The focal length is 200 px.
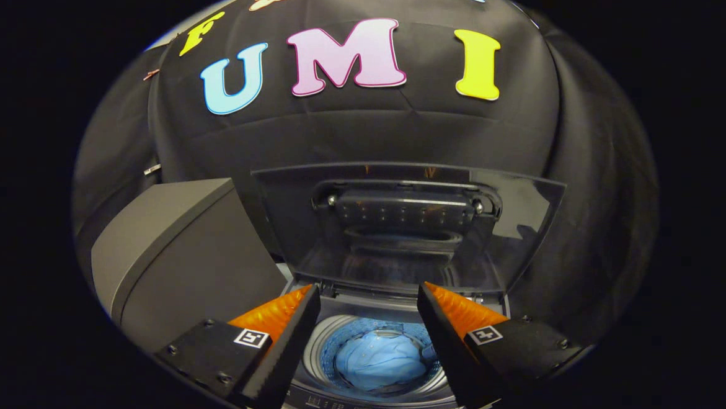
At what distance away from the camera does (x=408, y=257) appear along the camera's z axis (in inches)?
9.70

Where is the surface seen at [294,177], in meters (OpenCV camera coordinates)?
(-0.075, -0.035, 0.213)

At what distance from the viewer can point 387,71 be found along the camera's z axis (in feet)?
1.611

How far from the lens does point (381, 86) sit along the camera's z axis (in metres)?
0.526

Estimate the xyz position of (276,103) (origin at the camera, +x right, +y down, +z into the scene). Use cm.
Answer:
(-30.2, -40.3, 57.6)

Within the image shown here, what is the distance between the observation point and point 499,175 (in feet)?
0.530

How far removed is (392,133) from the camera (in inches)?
24.57

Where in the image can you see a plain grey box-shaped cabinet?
(178, 257)

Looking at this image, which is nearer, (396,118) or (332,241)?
(332,241)

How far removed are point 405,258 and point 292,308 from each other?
17.4 cm

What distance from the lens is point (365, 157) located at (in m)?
0.684

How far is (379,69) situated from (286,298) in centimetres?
66.9

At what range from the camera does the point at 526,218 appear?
0.175 metres

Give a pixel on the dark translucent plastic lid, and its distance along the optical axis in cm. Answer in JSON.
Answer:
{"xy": [407, 226], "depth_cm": 21.7}

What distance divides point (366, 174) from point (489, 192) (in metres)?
0.125

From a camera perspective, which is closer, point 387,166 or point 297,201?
point 387,166

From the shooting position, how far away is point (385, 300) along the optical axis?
275 mm

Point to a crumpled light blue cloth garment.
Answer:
[379, 361]

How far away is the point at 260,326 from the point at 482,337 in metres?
0.109

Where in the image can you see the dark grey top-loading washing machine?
(371,407)

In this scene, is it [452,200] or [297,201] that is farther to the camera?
[297,201]
